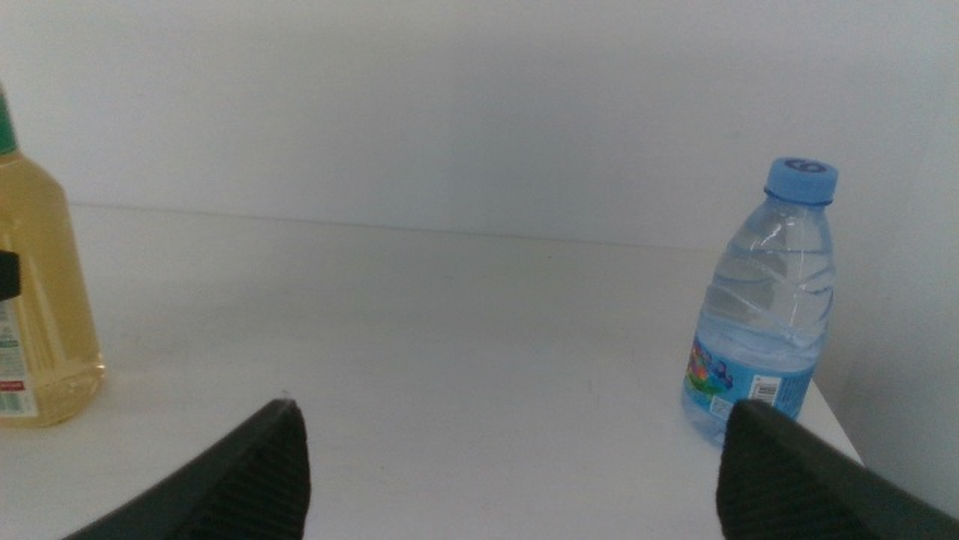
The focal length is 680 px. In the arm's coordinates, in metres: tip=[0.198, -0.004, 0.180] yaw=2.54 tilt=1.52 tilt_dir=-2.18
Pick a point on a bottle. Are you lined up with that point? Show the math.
Bottle: at (767, 305)
Going straight down, the gripper lands: below the image
Gap right in the image ≈ 0.149 m
Gap up in the image ≈ 0.223 m
Image right, in the arm's axes = (cos(yaw), sin(yaw)) = (cos(2.54), sin(2.54)) = (-0.824, 0.566)
Image up, in the arm's axes = (-sin(yaw), cos(yaw)) = (-0.566, -0.824)
Move = gap right × image right + gap up × image up = 0.149 × (-0.824, 0.566) + 0.223 × (-0.566, -0.824) = (-0.249, -0.099) m
Target = tip + move = (0.198, -0.004) + (-0.249, -0.099) = (-0.051, -0.103) m
Distance to move = √((-0.249)² + (-0.099)²) = 0.268 m
Lined up (within 0.02 m)? 0.268 ≥ 0.02, so no
